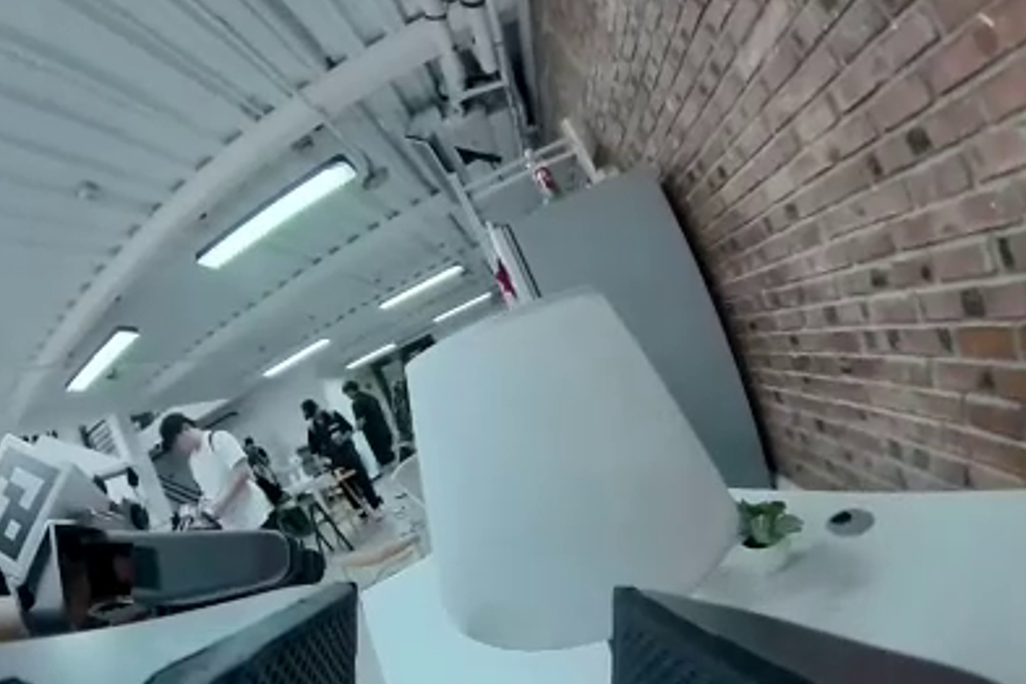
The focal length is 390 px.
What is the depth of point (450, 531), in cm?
21.8
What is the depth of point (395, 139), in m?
2.59
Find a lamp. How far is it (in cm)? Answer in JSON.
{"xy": [559, 476], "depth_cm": 18.8}
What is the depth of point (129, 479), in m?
3.94
